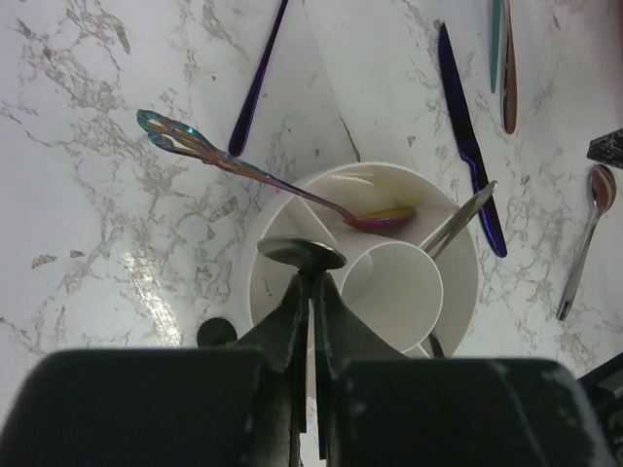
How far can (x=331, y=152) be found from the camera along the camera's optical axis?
310 millimetres

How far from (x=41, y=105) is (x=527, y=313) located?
17.60 inches

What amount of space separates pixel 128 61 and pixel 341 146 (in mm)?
166

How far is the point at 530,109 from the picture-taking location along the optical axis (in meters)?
0.359

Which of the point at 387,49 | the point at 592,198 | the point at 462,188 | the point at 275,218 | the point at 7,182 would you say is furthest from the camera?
the point at 592,198

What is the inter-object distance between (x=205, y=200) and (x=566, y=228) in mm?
351

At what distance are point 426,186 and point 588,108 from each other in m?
0.265

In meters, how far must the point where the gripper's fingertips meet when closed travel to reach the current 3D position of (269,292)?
0.157

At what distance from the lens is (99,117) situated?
262mm

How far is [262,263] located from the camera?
0.295 m

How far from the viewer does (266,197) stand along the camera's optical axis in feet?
0.979

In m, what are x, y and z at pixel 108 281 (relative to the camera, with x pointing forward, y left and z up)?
(0.273, 0.150, -0.034)

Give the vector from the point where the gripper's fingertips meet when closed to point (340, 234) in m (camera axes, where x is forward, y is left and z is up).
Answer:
(0.087, -0.016, 0.019)

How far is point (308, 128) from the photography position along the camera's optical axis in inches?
11.93

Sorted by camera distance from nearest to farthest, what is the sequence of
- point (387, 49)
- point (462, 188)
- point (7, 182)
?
1. point (7, 182)
2. point (387, 49)
3. point (462, 188)

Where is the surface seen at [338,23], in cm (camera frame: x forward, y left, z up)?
(30.2, -1.7, 16.8)

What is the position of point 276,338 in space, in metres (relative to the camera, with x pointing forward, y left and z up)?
(0.085, 0.009, -0.023)

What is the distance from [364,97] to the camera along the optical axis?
31.3 cm

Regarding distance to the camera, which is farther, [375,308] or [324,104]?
[324,104]

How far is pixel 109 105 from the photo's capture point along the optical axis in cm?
26.3

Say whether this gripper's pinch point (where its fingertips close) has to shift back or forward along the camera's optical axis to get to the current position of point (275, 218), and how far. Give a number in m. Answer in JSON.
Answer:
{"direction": "forward", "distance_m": 0.072}

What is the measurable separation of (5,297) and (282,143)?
0.725ft

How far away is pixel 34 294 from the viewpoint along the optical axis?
0.856 feet

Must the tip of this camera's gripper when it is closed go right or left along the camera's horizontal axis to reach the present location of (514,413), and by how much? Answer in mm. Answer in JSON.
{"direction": "right", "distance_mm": 18}

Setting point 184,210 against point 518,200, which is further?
point 518,200
